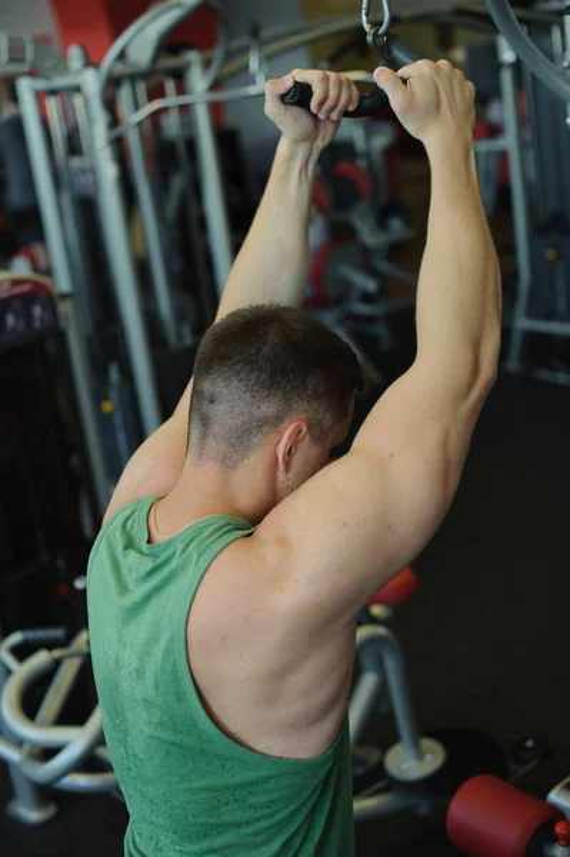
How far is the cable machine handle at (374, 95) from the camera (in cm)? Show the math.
Edges: (285, 105), (403, 43)
True size ≈ 16.2 cm
Size in the image = √((403 - 285)² + (105 - 43)²) = 133 px
Focal length ≈ 990 px
Distance = focal length × true size / size in the image = 990 × 16.2 / 133 = 120.6 cm
